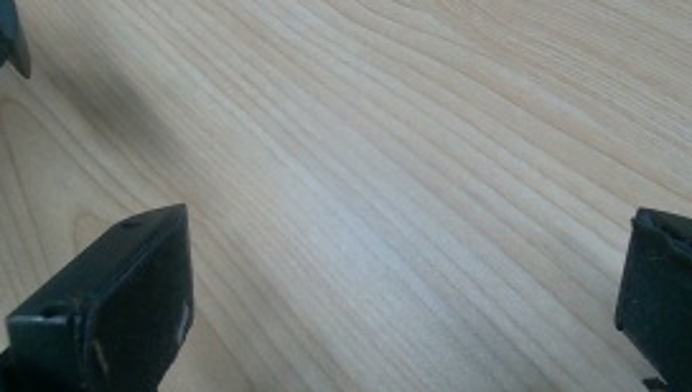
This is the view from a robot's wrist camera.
Check the photo: how much farther is the spot at column 606, row 24 than the spot at column 24, row 294? Reply in plain English. Just about 61 mm.
What's the depth of the spot at column 319, row 388 in this frame? Reply in plain English. I'd estimate 114 mm.
Range to the spot at column 415, row 126? Reply in plain English. Roughly 161 mm from the viewpoint.
Find out if the spot at column 125, row 197 is farther than 200 mm from the camera
Return a boolean. false
Which is closest to the camera between the spot at column 44, row 31 and the spot at column 141, row 248? Reply in plain English. It's the spot at column 141, row 248.
Compute the norm of the vector from the spot at column 319, row 388 to the spot at column 606, row 24. Reply in plain English. I get 157 mm.
